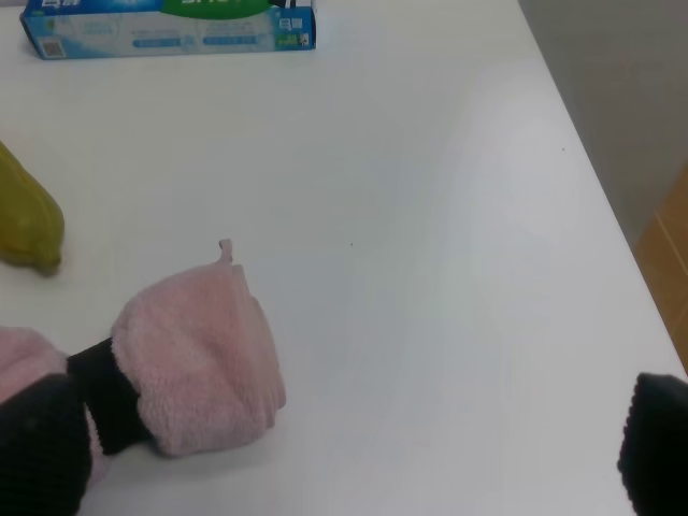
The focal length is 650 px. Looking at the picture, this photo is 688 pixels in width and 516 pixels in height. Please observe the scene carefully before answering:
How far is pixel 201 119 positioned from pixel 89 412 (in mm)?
280

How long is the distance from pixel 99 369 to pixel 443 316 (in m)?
0.211

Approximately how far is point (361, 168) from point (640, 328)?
0.740 ft

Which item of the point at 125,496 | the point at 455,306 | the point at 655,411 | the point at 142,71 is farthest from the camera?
the point at 142,71

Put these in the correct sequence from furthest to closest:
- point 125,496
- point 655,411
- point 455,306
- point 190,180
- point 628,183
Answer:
point 628,183 > point 190,180 > point 455,306 > point 125,496 > point 655,411

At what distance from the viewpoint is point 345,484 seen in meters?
0.362

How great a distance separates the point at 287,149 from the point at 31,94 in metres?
0.223

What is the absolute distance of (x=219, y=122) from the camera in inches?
20.99

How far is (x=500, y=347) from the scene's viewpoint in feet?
1.359

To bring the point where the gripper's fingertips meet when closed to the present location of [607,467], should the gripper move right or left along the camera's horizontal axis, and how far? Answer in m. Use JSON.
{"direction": "right", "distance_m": 0.144}

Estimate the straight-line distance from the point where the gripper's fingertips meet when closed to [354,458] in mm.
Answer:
264

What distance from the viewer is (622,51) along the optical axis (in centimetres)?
84.7

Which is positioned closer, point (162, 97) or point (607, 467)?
point (607, 467)

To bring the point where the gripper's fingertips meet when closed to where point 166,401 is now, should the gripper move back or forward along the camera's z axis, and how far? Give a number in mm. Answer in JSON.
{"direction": "forward", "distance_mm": 205}

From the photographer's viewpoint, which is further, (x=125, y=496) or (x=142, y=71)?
(x=142, y=71)

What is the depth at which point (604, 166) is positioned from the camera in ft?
3.409

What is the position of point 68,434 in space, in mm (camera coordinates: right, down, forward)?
(-46, 29, 110)

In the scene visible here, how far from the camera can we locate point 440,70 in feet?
1.895

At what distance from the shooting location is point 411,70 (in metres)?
0.577

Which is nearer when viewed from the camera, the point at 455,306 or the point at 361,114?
the point at 455,306

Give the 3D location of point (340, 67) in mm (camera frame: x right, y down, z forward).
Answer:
(-5, -168, 577)

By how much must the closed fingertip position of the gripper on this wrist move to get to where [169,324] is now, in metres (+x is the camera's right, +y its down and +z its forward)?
(-0.092, 0.004, 0.214)

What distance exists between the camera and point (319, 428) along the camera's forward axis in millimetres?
381

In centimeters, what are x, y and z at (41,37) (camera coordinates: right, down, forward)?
(-25.6, -18.6, 55.6)

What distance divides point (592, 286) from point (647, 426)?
13.71 inches

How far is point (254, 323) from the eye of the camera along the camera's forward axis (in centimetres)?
35.1

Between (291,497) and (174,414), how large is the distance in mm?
82
